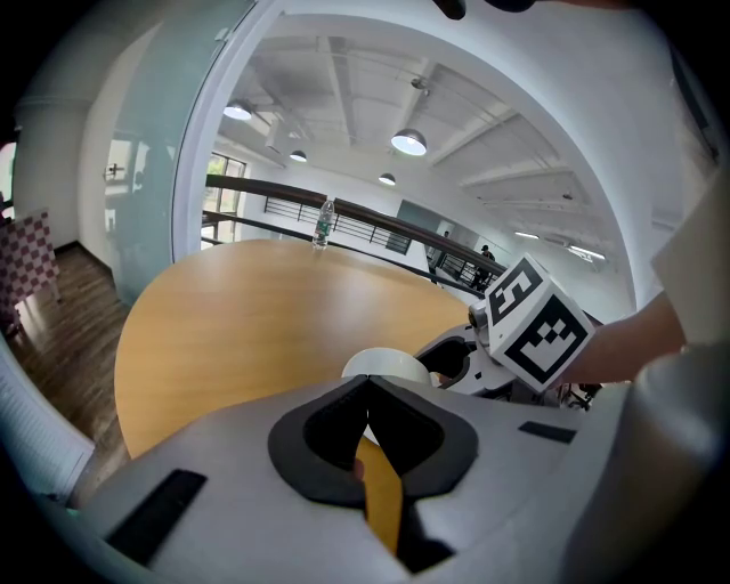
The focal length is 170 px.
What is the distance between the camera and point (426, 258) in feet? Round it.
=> 18
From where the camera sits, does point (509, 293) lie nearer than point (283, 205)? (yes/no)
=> Yes
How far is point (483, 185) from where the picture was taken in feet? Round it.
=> 15
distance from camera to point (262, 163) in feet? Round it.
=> 15
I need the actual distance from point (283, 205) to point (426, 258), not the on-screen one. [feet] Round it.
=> 17
